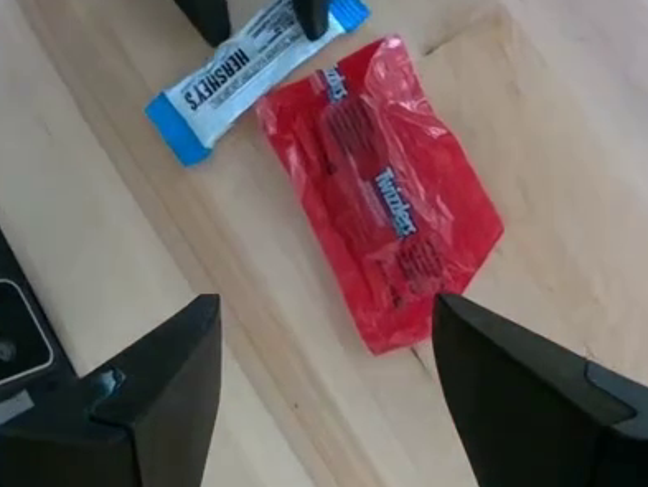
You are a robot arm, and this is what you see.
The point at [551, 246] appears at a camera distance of 19.8 centimeters.
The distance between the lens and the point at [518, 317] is 20.1 centimeters.
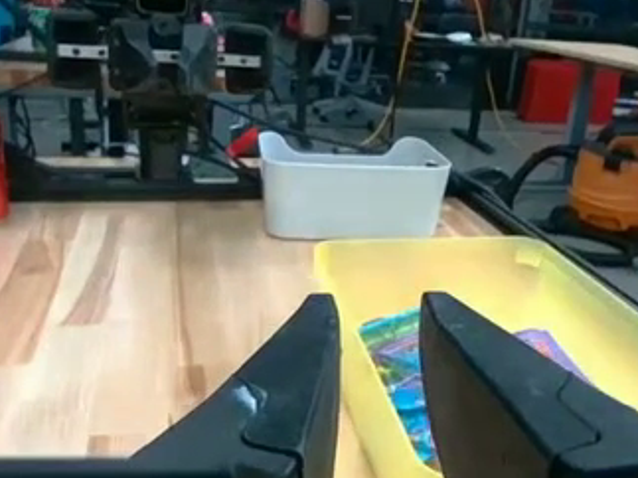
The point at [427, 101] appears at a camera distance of 497.3 centimeters.
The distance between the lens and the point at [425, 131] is 467.6 centimeters.
